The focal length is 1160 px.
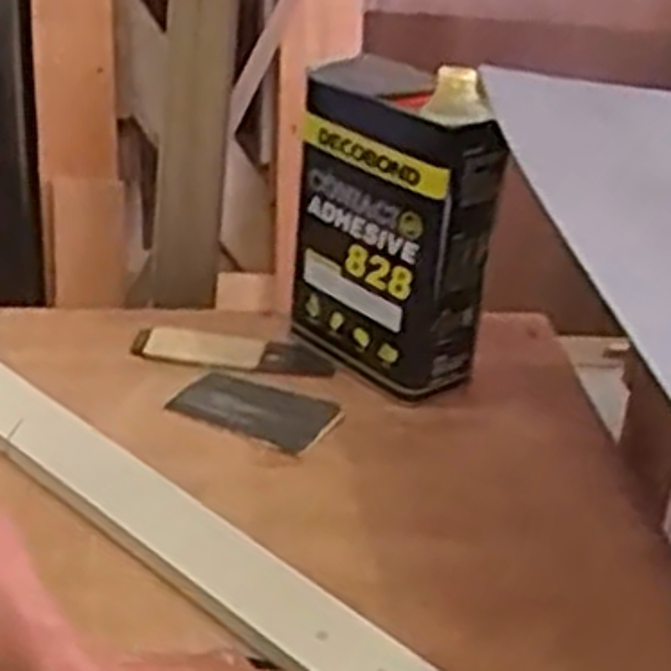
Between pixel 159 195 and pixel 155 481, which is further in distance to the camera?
pixel 159 195

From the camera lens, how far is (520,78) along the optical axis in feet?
3.096

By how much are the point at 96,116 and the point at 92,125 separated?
13mm

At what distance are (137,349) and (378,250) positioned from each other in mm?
246

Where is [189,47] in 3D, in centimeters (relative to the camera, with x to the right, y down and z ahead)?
(-20.1, -39.8, 165.7)

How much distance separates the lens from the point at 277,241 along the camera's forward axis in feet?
5.797

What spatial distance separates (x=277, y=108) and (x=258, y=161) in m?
0.090

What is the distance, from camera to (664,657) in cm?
73.0

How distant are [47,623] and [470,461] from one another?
0.559 meters

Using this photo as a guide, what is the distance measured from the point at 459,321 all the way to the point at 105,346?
0.325 meters

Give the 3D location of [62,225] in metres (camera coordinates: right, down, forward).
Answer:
(-0.376, -0.150, 1.641)

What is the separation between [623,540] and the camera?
2.830 feet

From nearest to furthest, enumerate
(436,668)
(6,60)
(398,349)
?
(436,668) → (398,349) → (6,60)

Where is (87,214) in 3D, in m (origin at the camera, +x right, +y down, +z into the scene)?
(-0.346, -0.167, 1.664)

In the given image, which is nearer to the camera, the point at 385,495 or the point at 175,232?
the point at 385,495

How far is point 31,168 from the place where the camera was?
1.642 meters

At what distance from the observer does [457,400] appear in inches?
41.23

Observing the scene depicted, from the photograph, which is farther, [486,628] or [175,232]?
[175,232]

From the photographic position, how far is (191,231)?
1735 mm

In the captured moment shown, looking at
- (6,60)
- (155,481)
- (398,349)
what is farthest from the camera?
(6,60)

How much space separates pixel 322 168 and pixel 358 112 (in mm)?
71

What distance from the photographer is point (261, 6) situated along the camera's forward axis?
1.652m

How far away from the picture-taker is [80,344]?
1076mm
